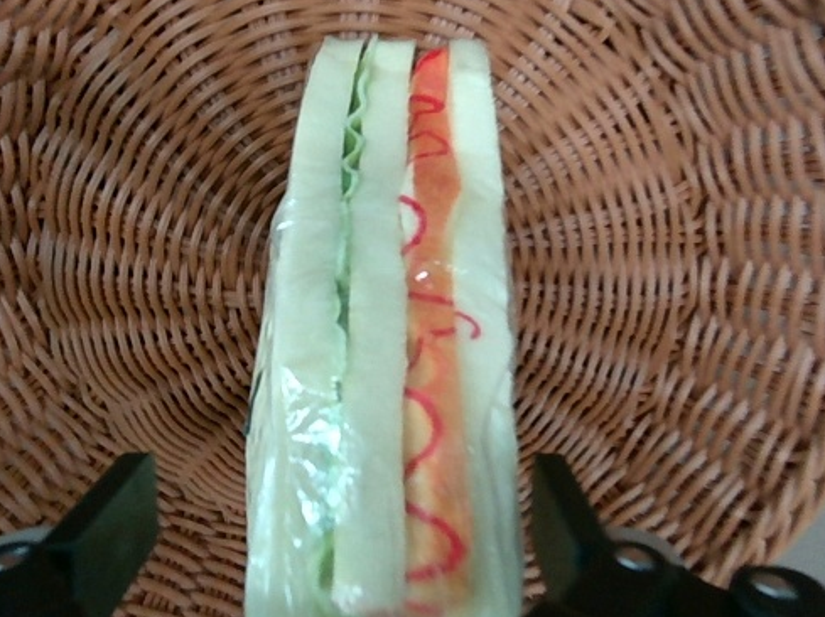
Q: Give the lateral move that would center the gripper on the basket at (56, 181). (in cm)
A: 9.6 cm to the left
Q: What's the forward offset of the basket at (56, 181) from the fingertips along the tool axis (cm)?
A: about 5.6 cm
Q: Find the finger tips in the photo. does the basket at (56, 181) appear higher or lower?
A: higher
